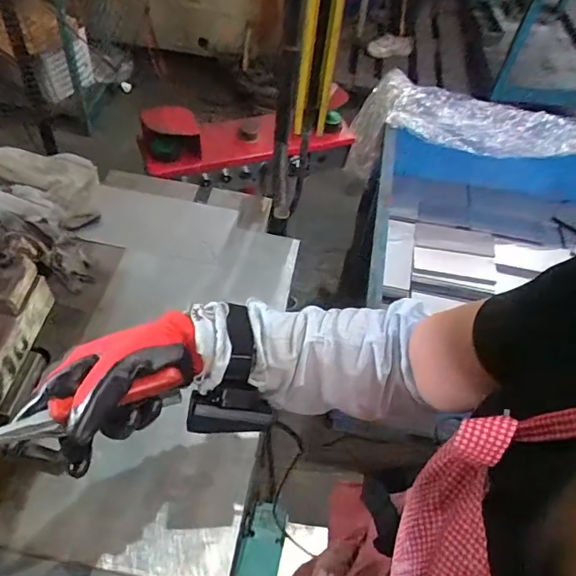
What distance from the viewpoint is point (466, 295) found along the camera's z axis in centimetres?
160.8

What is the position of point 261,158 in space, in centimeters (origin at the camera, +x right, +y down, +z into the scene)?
(-7.1, -34.9, 136.1)

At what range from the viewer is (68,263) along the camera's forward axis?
0.742 metres

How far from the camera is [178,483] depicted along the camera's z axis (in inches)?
23.01

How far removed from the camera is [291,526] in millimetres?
1336

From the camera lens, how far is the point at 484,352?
35.4cm

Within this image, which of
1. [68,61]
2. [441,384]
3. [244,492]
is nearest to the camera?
[441,384]

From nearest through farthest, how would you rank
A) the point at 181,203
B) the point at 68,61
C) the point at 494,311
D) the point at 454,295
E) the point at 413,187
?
the point at 494,311
the point at 181,203
the point at 454,295
the point at 413,187
the point at 68,61

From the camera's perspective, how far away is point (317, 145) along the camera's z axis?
1409 millimetres

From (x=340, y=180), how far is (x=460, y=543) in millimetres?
1418

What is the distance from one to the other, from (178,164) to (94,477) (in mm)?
902

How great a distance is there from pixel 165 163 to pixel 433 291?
2.965 feet

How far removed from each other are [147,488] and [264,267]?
1.165 feet

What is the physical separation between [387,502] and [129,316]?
43.8cm

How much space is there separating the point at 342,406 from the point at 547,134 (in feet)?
5.052

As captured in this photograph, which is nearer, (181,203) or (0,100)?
(181,203)

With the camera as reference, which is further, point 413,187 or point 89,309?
point 413,187

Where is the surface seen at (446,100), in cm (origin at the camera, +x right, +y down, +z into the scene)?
(52.6, -62.2, 167.9)

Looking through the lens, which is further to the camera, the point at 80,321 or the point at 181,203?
the point at 181,203

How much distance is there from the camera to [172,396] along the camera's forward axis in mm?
425

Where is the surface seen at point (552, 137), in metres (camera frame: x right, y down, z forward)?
(0.852, -0.484, 1.631)

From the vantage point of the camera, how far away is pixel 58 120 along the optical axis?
241.7 cm

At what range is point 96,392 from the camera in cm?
35.3
